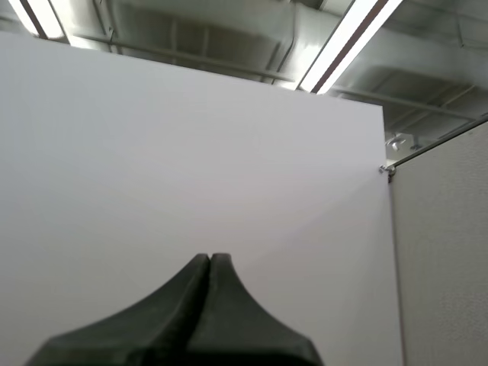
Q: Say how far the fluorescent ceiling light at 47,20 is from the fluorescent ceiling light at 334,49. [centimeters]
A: 184.8 cm.
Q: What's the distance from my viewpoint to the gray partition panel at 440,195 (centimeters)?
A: 52.7 cm.
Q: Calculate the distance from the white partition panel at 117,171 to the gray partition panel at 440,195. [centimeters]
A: 57.0 cm.
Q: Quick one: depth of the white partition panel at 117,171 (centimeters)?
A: 49.9 cm.
